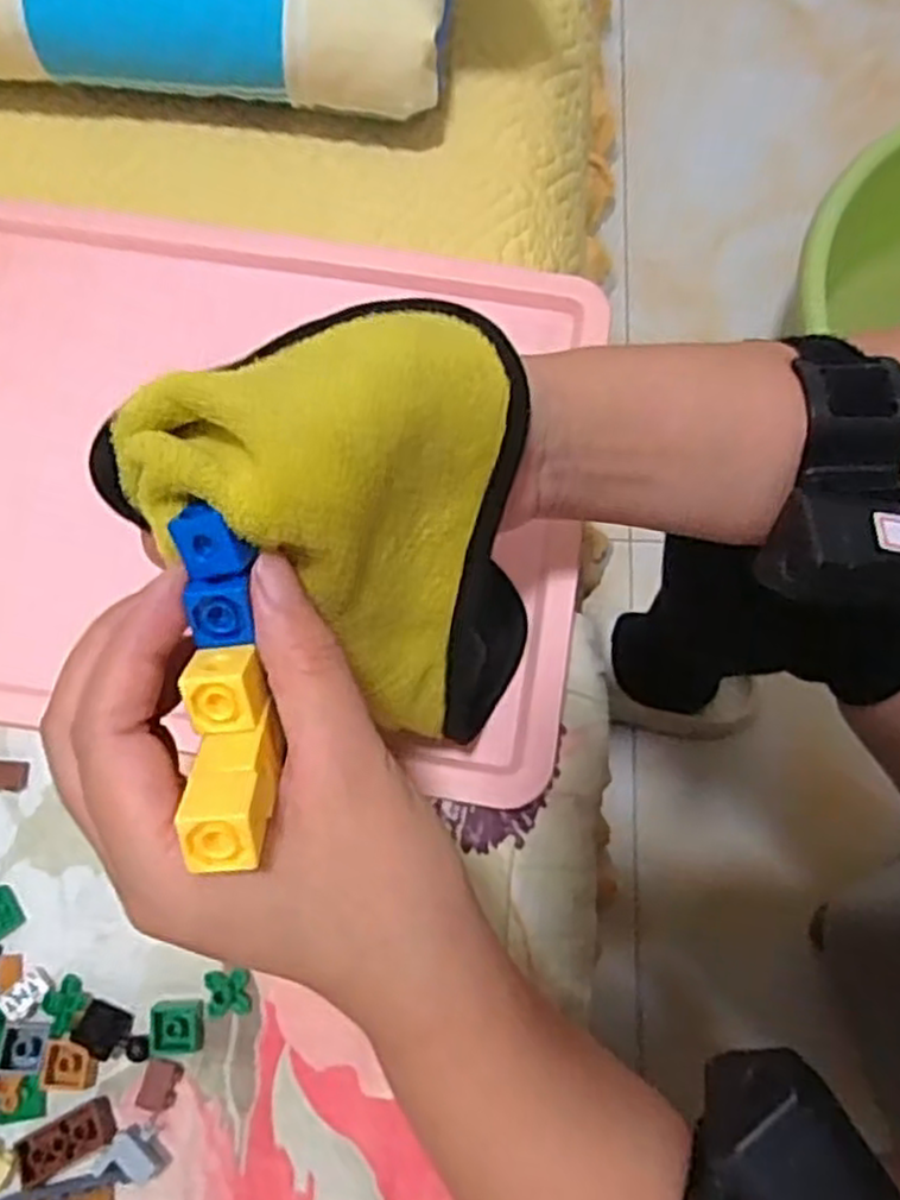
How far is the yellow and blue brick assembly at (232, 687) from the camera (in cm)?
21.3
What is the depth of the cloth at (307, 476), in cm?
27.1
